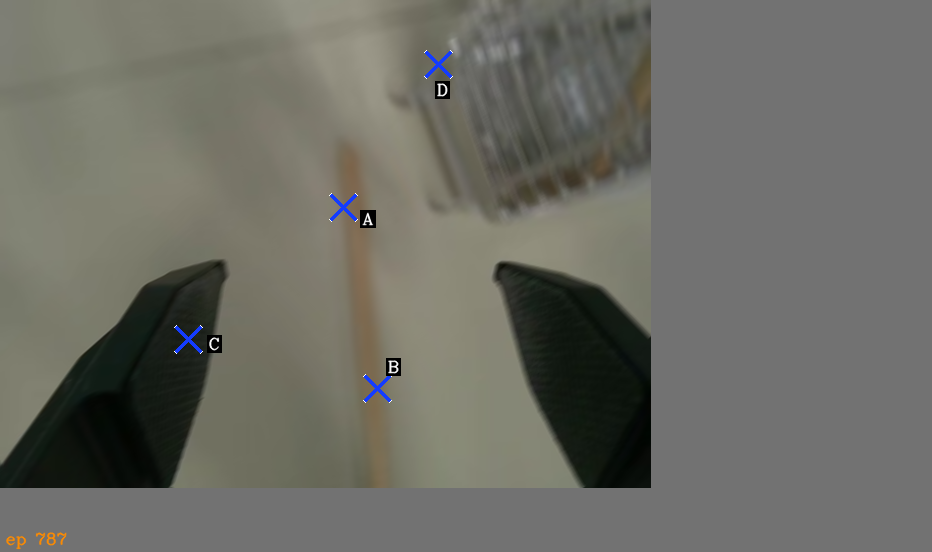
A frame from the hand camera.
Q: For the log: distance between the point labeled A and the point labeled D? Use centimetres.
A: 8.5
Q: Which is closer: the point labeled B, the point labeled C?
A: point labeled C
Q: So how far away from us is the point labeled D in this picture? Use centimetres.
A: 18.8
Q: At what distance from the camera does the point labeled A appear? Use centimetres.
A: 16.9
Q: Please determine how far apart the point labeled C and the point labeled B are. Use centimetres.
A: 10.1
